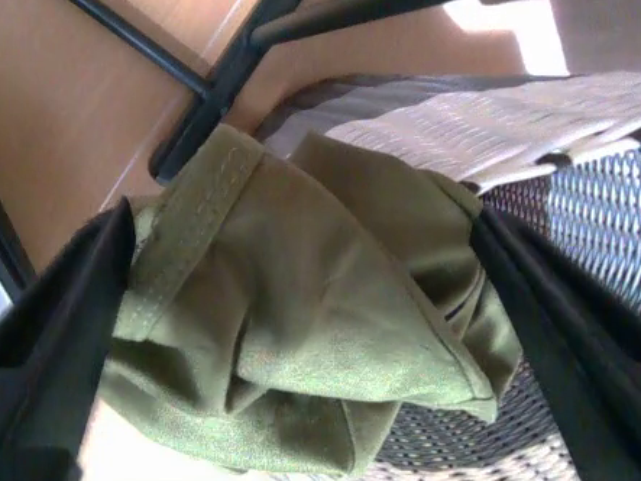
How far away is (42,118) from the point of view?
1.597ft

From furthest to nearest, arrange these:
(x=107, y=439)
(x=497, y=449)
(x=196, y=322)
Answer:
(x=107, y=439)
(x=497, y=449)
(x=196, y=322)

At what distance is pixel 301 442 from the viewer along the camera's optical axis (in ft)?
0.460

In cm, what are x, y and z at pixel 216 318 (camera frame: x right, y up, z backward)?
(-2.7, -2.0, -12.0)

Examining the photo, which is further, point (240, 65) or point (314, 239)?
point (240, 65)

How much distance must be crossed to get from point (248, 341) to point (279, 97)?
0.492m

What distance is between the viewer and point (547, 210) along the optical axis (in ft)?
1.894

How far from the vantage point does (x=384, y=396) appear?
0.142 m

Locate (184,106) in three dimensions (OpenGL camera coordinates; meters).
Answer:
(-0.158, 0.156, -0.538)

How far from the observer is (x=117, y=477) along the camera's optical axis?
65.9 cm

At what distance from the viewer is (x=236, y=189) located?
122 millimetres

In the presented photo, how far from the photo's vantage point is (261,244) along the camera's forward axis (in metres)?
0.124

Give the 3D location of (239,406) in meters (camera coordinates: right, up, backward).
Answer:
(-0.022, -0.046, -0.129)

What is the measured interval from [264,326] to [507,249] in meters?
0.072

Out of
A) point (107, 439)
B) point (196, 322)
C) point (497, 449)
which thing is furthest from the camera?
point (107, 439)

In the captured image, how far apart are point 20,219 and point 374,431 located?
52.8 centimetres

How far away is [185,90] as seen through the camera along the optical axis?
0.532 m

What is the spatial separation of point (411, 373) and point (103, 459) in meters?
0.661

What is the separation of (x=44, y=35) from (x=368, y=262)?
493 millimetres

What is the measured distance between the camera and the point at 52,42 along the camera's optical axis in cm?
46.3

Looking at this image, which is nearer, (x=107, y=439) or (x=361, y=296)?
(x=361, y=296)

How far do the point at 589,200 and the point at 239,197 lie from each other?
1.691ft

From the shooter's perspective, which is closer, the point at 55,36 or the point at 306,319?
the point at 306,319
